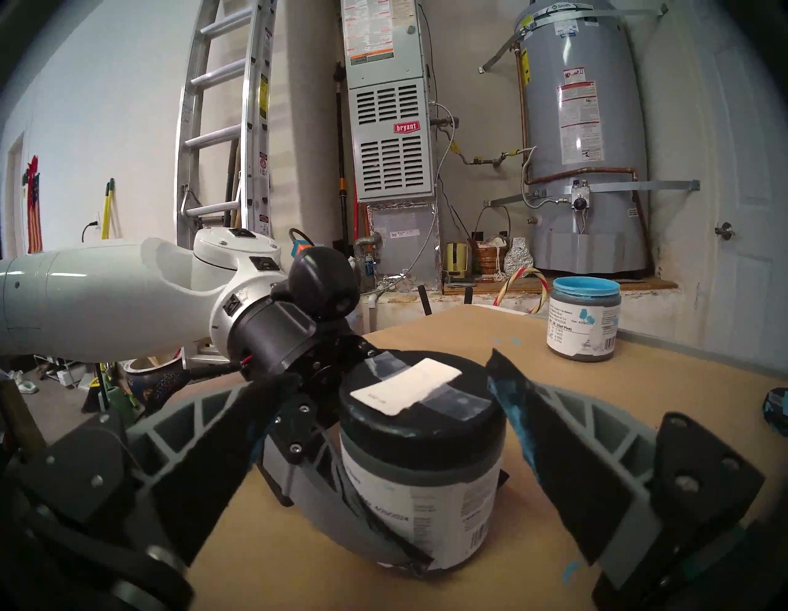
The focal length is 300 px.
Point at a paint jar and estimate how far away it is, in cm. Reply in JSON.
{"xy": [584, 302], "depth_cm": 28.1}
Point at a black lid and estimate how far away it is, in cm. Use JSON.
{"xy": [425, 440], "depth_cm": 9.3}
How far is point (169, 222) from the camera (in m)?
1.594
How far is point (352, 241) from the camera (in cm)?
183.6
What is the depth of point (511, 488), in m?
0.160
